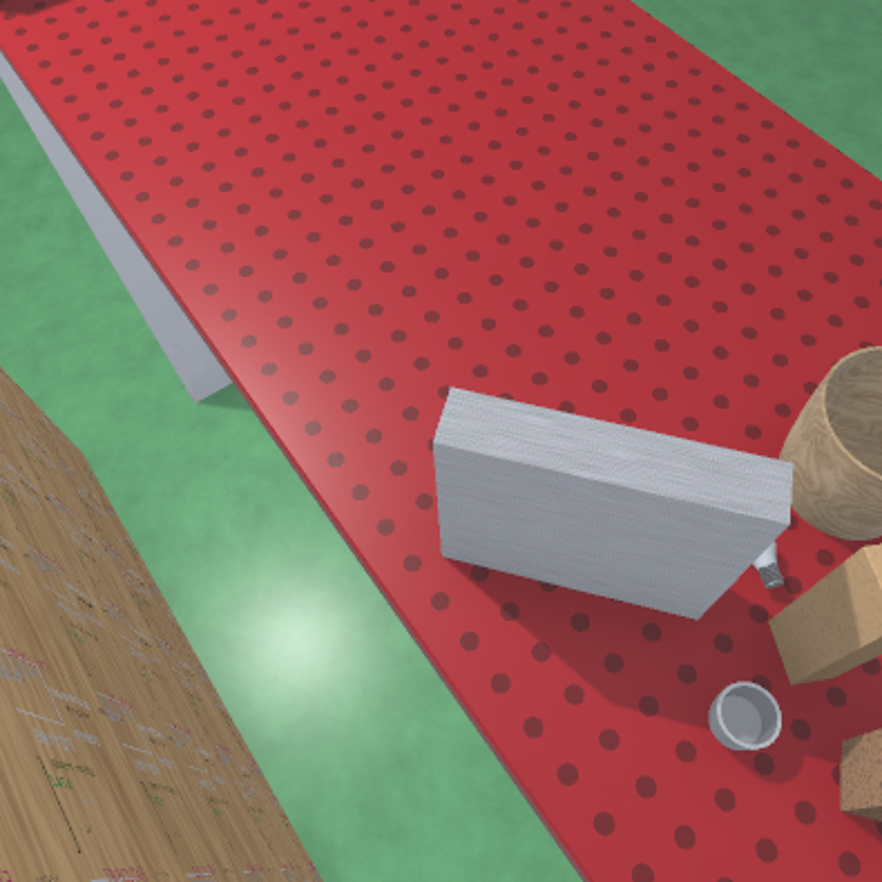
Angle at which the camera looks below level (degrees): 61 degrees
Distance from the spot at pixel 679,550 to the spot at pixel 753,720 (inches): 4.9 inches
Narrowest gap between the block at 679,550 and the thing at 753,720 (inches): 1.7 inches
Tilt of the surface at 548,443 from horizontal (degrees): 0 degrees
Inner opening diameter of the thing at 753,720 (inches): 1.2 inches
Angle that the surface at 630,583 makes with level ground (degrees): 90 degrees
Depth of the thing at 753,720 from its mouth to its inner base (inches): 0.8 inches
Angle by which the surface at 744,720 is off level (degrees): 1 degree
